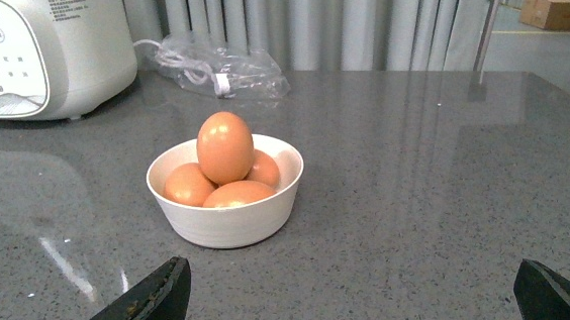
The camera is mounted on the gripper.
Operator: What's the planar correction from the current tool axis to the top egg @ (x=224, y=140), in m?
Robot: It's 0.071 meters to the left and 0.049 meters down.
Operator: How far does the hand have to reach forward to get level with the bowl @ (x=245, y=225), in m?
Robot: The bowl @ (x=245, y=225) is 0.147 meters ahead.
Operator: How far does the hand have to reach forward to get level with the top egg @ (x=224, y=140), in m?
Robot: The top egg @ (x=224, y=140) is 0.186 meters ahead.
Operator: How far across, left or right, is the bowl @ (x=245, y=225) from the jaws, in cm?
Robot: 5.4 centimeters to the left, more or less.
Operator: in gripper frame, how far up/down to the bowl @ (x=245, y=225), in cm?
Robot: In the end effector's frame, the vertical correction needed to align with the bowl @ (x=245, y=225) is 9.5 centimeters down.
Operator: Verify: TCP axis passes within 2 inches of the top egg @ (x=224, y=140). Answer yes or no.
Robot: No.
